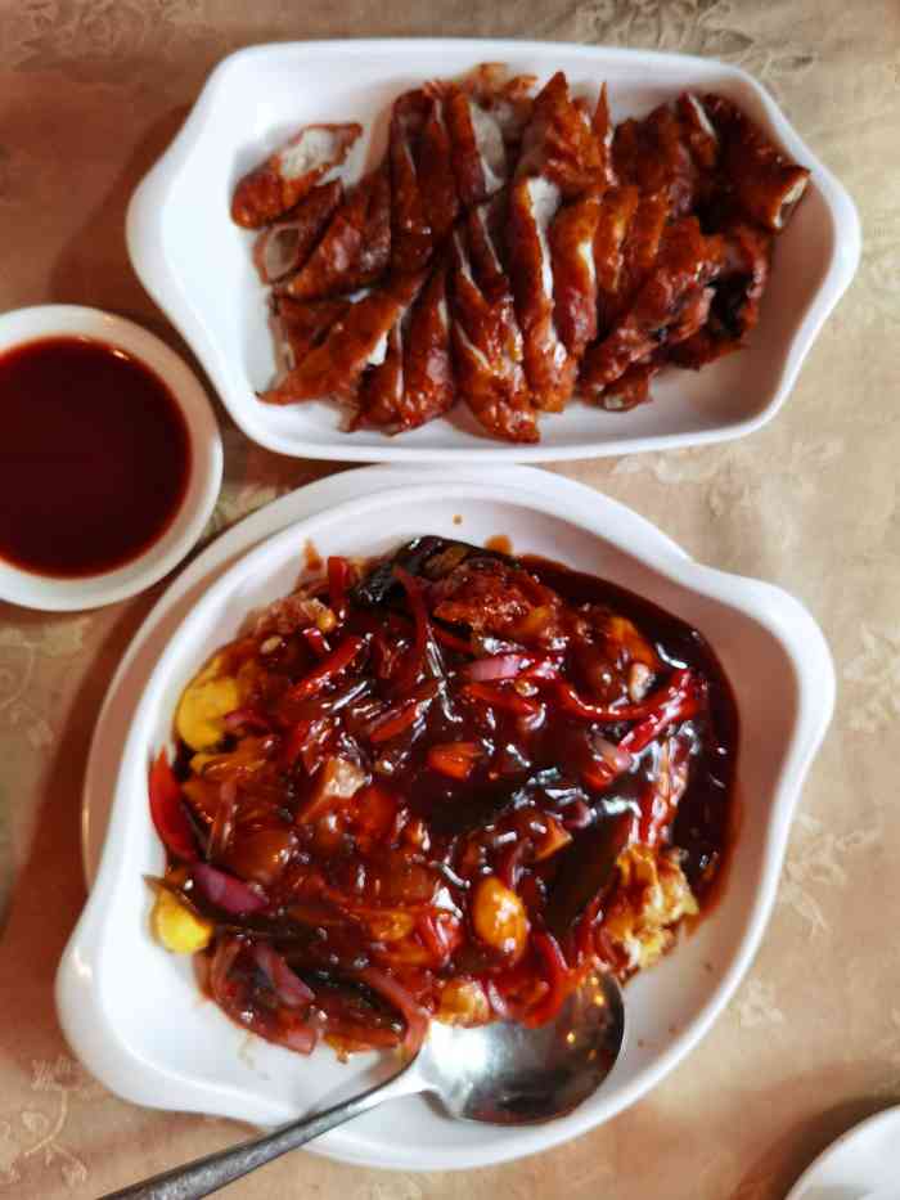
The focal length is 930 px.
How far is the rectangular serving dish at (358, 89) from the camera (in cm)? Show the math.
Edge pixels: (126, 249), (859, 249)
True size ≈ 25.7 cm
Apparent size = 859 − 126 = 733 px
Distance = focal length × true size ÷ apparent size = 930 × 25.7 ÷ 733 = 32.6 cm
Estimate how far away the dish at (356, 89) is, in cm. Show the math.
Edge pixels: (125, 241), (859, 241)
True size ≈ 25.8 cm
Apparent size = 859 − 125 = 734 px
Distance = focal length × true size ÷ apparent size = 930 × 25.8 ÷ 734 = 32.7 cm
